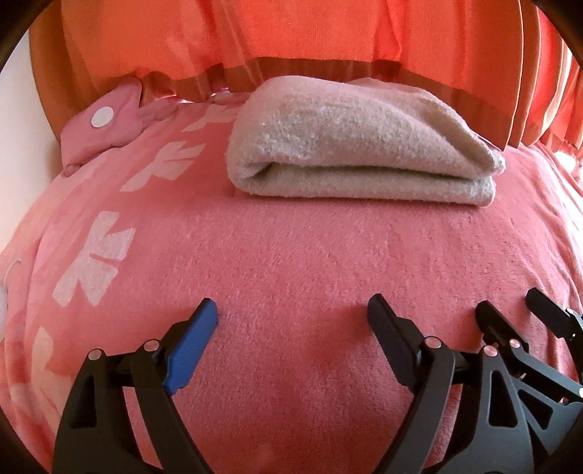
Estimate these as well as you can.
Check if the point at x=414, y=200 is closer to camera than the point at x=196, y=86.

Yes

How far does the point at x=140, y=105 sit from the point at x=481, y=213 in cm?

Approximately 55.0 cm

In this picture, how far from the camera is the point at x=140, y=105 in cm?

Approximately 30.6 cm

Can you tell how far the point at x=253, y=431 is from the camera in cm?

Approximately 7.7 cm

